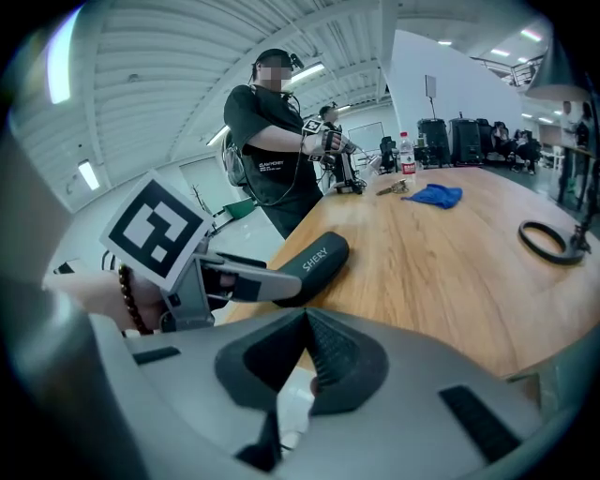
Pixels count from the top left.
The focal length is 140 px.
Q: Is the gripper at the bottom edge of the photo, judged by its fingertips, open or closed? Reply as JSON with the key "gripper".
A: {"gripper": "closed"}
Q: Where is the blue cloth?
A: The blue cloth is lying on top of the wooden table.
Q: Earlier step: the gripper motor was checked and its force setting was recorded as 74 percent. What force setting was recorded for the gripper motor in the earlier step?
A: The recorded force setting was 74 percent.
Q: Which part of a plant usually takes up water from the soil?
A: The roots usually take up water from the soil.
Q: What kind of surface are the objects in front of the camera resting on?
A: They are resting on a light brown wooden tabletop.
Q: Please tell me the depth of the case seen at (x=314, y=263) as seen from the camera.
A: 0.202 metres.
